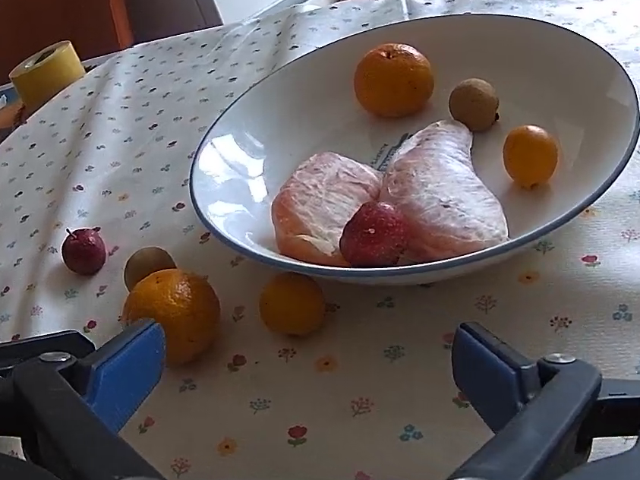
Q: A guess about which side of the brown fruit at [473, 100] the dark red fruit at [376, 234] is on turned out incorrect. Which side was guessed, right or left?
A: right
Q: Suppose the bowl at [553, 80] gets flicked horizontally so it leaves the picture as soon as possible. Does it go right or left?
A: right
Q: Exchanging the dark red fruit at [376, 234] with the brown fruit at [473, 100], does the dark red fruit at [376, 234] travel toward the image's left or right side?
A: right
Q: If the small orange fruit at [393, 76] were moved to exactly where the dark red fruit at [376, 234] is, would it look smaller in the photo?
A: no
